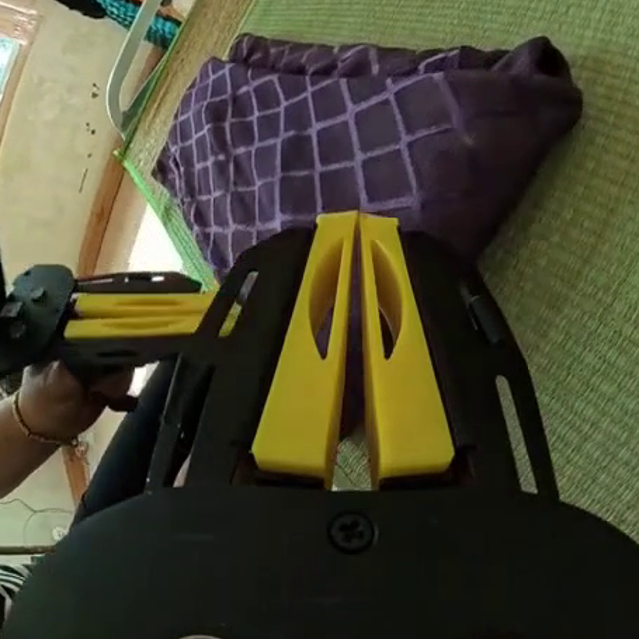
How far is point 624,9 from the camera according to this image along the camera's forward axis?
112mm

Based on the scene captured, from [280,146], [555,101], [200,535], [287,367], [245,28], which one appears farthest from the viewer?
[245,28]

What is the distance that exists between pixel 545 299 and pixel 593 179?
2.25 inches

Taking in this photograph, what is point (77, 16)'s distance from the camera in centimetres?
142.5

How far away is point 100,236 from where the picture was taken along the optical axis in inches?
90.94

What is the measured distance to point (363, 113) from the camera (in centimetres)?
17.9

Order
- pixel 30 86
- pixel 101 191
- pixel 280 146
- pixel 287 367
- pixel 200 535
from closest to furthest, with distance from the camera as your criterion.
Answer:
1. pixel 200 535
2. pixel 287 367
3. pixel 280 146
4. pixel 30 86
5. pixel 101 191

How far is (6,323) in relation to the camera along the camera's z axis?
0.190 m

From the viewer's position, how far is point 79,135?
74.21 inches

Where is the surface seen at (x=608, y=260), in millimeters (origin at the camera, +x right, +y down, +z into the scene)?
(118, -19, 133)

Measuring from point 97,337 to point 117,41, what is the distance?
230.5cm

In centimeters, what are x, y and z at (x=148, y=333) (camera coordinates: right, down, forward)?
(-8.1, 0.9, 17.9)

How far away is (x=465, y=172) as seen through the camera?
14.3 centimetres

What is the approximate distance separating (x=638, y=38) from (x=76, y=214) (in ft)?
8.927

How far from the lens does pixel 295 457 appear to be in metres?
0.067

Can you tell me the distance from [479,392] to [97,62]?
244.2 centimetres

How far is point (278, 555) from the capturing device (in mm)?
50

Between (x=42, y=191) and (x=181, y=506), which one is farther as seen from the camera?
(x=42, y=191)

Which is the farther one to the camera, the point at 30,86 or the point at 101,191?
the point at 101,191

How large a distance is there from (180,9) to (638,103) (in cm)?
173.1

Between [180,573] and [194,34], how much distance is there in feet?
2.055

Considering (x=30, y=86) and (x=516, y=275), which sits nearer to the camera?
(x=516, y=275)

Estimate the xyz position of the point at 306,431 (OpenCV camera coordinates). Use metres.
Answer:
(-0.002, 0.020, 0.070)
